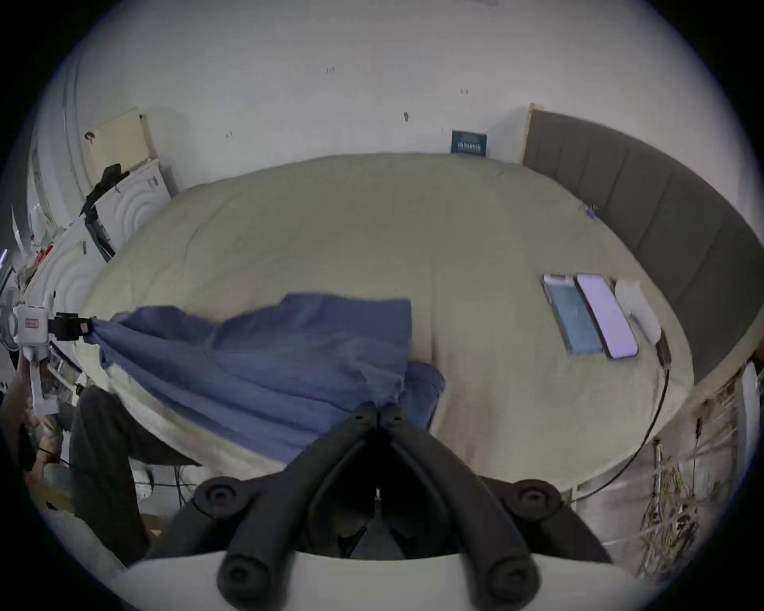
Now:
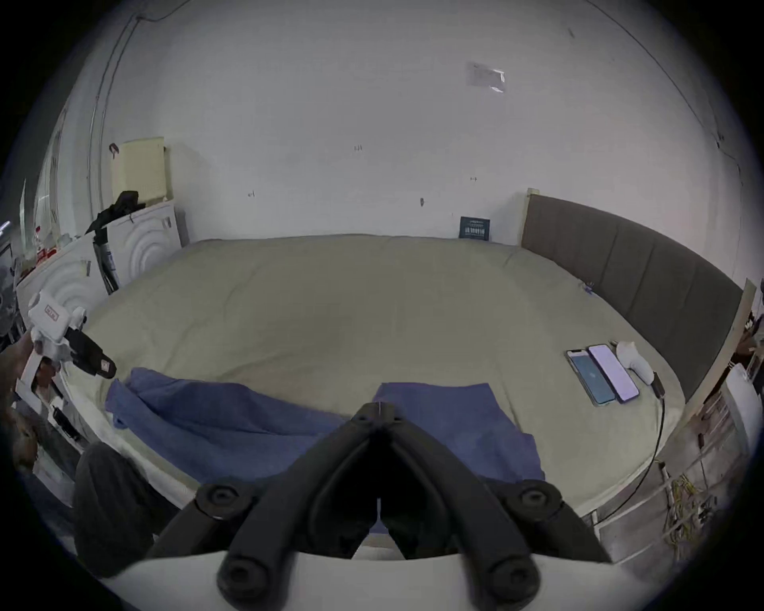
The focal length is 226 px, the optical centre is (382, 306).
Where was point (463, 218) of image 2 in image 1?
[455, 133]
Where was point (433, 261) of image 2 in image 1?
[406, 174]
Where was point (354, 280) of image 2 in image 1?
[310, 198]
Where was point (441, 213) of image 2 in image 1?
[430, 127]
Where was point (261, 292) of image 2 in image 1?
[222, 224]
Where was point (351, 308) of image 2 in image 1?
[294, 225]
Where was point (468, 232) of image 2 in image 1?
[462, 147]
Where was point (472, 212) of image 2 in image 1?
[466, 127]
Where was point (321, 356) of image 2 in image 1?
[248, 275]
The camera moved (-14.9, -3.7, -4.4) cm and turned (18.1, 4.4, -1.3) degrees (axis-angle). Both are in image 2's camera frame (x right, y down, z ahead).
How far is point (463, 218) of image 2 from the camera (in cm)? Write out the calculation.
Match in image 1: (455, 133)
Lens distortion: too large to triangulate
Depth by eye ~ 112.5 cm
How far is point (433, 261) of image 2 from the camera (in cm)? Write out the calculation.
Match in image 1: (406, 174)
Lens distortion: too large to triangulate
Depth by eye ~ 76.1 cm
